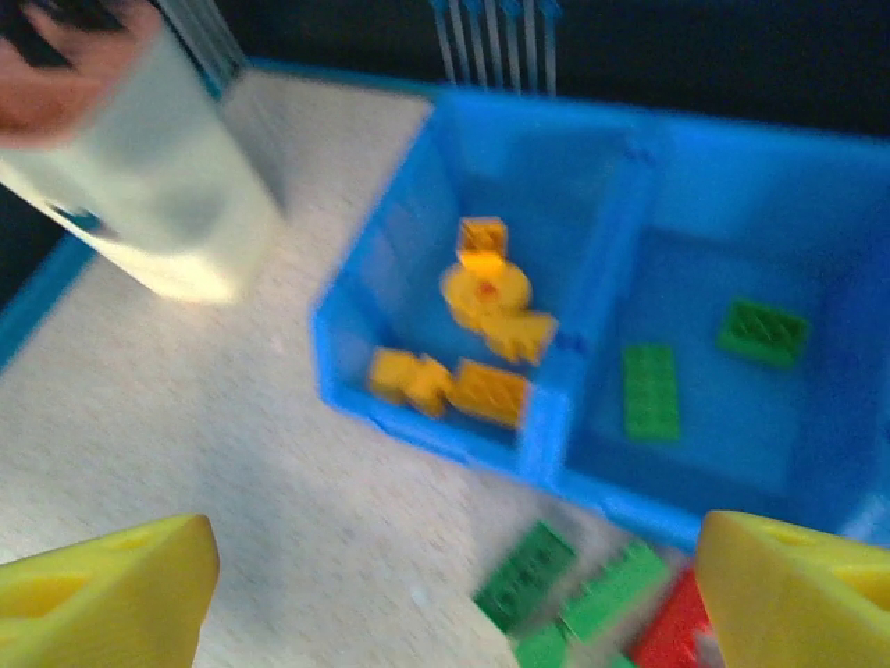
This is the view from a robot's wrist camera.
how wide would u say the green brick at (520, 583) is
Give it in m. Roughly is fine.

0.03

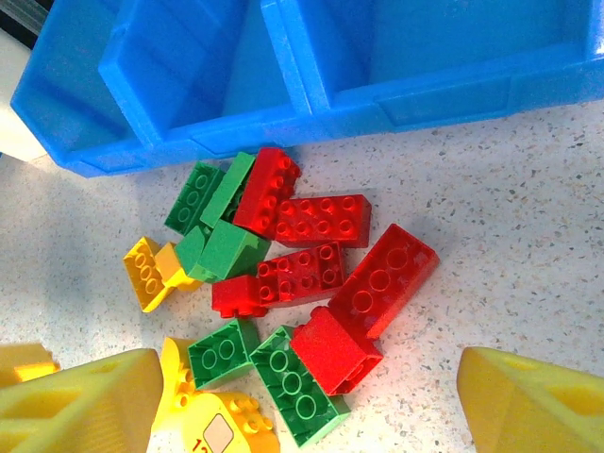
how wide would u say the red lego at (399, 263) is
Give it in m. Roughly is fine.

0.04

